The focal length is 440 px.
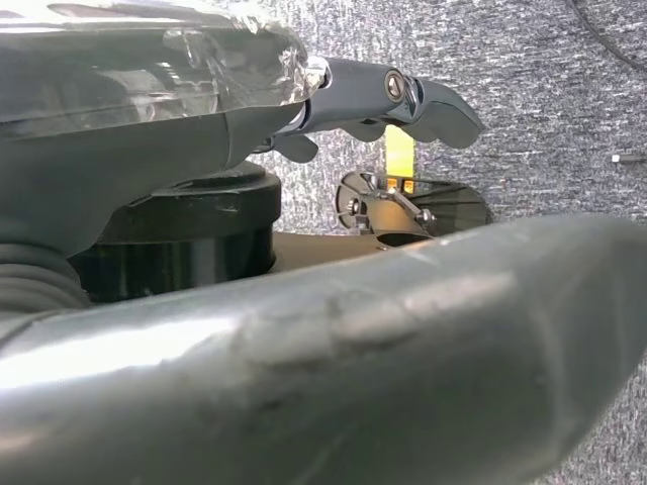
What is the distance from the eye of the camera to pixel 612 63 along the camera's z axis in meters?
0.476

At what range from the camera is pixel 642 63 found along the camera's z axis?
46.7cm

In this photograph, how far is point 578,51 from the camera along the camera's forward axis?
48.5cm

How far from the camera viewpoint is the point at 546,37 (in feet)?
1.617
